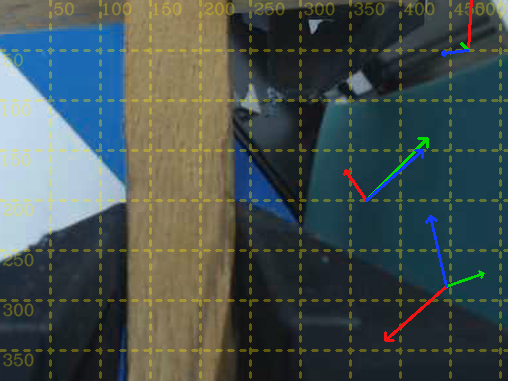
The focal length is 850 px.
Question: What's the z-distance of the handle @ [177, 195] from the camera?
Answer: From where the picture was taken, the handle @ [177, 195] is about 13.8 cm away.

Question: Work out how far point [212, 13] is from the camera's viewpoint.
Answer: The camera sees point [212, 13] at a depth of 14.7 cm.

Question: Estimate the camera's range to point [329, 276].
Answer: Point [329, 276] sits 10.1 cm from the camera.

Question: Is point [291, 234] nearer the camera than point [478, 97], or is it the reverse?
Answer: The nearer to the camera, of point [291, 234] and point [478, 97], is point [291, 234].

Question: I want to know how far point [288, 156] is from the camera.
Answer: Along the camera's viewing axis, point [288, 156] is 74.9 cm out.

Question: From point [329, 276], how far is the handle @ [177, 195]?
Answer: Point [329, 276] and the handle @ [177, 195] sit about 4.4 cm from each other.

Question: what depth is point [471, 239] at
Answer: The camera sees point [471, 239] at a depth of 55.2 cm.

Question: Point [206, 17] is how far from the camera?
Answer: The camera depth at point [206, 17] is 14.7 cm.

